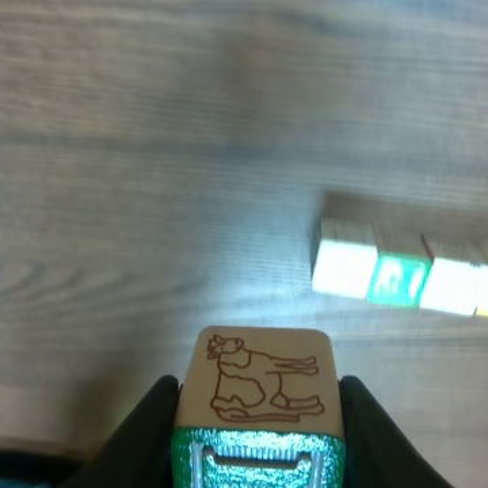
### depth of the green-printed block located at (x=400, y=275)
Write numbers in words.
Two hundred thirty-six millimetres

### The green-printed block located at (x=400, y=275) less wide than 70 millimetres? (yes/no)
Yes

